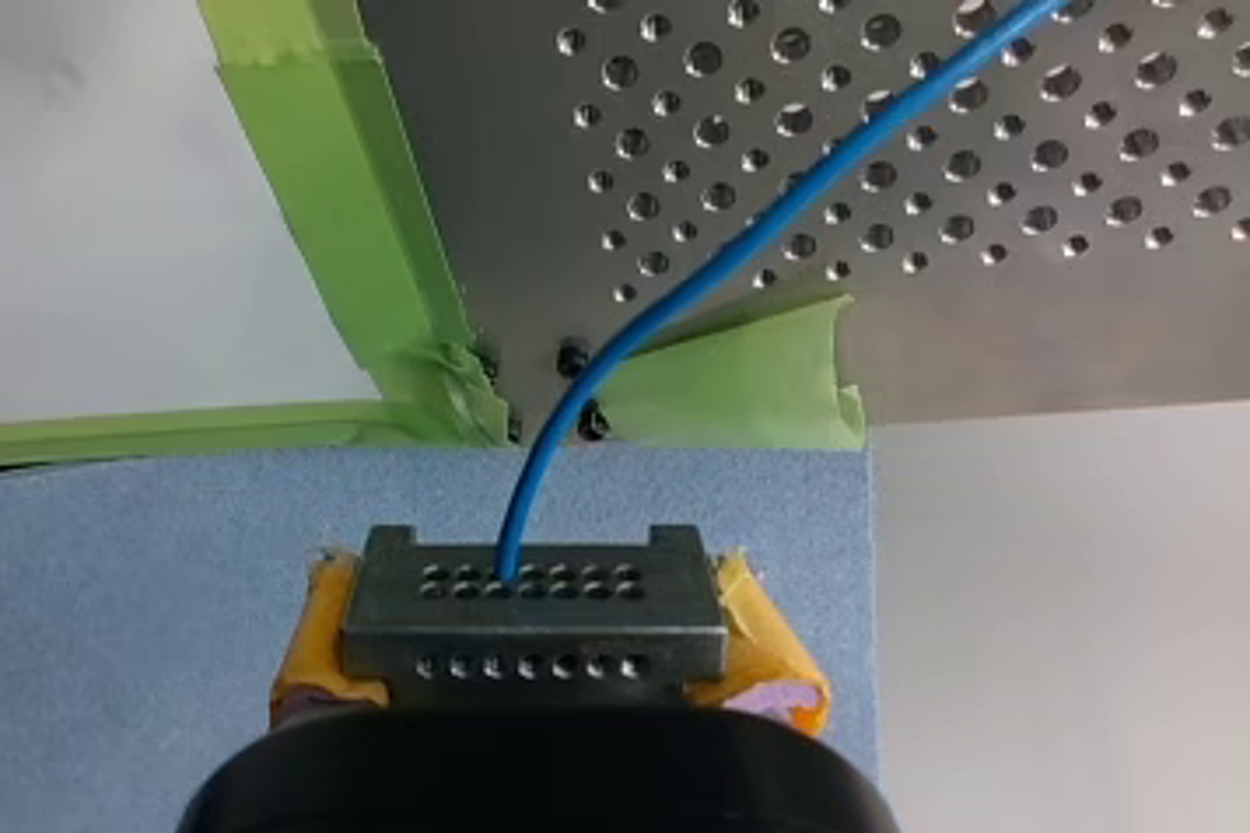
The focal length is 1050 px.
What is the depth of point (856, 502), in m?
0.418
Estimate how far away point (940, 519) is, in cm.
43.2
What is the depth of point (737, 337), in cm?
31.8
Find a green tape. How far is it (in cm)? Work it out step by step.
Position in the image: (733, 390)
Edge pixels: (604, 402), (833, 374)
Span in the image = √((833 - 604)² + (402 - 374)²) = 231 px
Real span ≈ 7.2 cm
Distance = focal length × real span / span in the image = 1050 × 7.2 / 231 = 32.7 cm
